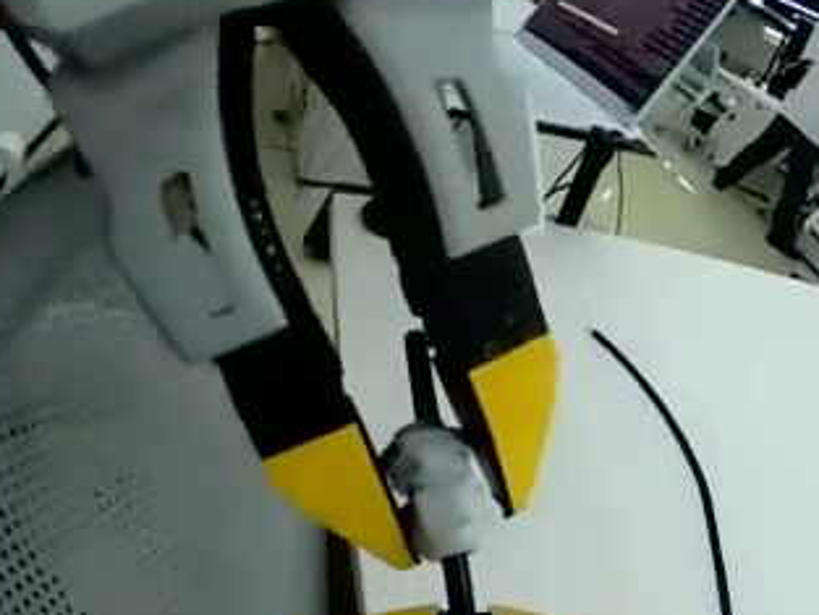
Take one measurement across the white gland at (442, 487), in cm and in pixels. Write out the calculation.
Actual span ≈ 3.1 cm
Edge pixels: (416, 421), (467, 551)
Apparent span = √((467 - 416)² + (551 - 421)²) = 140 px
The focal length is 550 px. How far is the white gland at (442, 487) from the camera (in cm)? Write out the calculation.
Depth = focal length × actual span / apparent span = 550 × 3.1 / 140 = 12.2 cm
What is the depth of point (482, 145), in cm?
10.0
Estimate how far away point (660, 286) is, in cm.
63.3
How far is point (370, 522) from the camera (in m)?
0.112
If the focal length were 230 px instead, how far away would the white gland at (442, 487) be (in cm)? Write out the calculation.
Depth = focal length × actual span / apparent span = 230 × 3.1 / 140 = 5.1 cm
